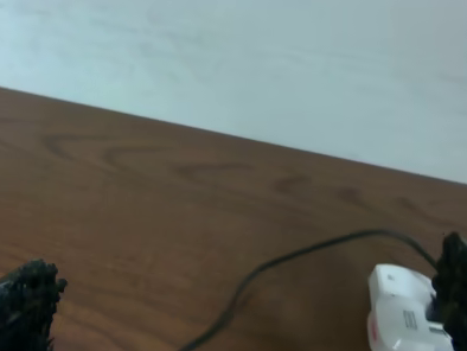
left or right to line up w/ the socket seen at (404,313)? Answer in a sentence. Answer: In the photo, the socket seen at (404,313) is found to the right of the gripper.
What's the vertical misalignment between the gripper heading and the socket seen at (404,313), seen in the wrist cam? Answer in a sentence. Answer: In the end effector frame, the vertical misalignment between the approach axis and the socket seen at (404,313) is 190 millimeters down.
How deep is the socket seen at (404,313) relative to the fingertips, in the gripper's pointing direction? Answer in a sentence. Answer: Only counting the approach direction, the socket seen at (404,313) is forward of the fingertip plane by 160 millimeters.
